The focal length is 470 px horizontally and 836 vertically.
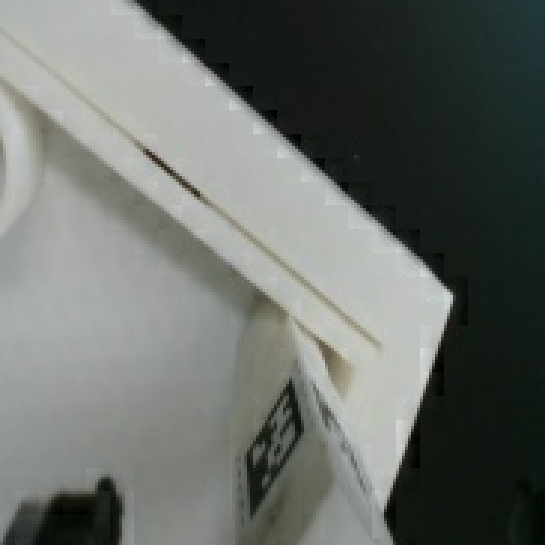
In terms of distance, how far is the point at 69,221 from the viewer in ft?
0.58

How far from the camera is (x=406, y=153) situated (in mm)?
193

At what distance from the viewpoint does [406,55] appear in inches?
7.33

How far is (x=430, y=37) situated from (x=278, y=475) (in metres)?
0.12

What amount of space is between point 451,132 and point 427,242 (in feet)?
0.09

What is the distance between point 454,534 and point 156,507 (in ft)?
0.46

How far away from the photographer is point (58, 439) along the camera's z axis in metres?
0.19

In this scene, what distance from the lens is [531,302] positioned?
211 mm

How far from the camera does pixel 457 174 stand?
19.7 cm

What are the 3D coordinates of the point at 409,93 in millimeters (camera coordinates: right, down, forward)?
(55, -41, 189)

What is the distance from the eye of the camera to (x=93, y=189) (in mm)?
176

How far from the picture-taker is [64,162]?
17.3 centimetres

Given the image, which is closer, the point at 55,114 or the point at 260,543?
the point at 260,543

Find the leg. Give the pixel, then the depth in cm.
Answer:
(317, 436), 12.2 cm

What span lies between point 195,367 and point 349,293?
67mm

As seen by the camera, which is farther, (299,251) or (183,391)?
(183,391)

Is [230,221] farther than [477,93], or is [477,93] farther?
[477,93]

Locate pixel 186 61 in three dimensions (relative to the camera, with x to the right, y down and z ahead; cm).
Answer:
(-2.7, -3.8, 14.9)
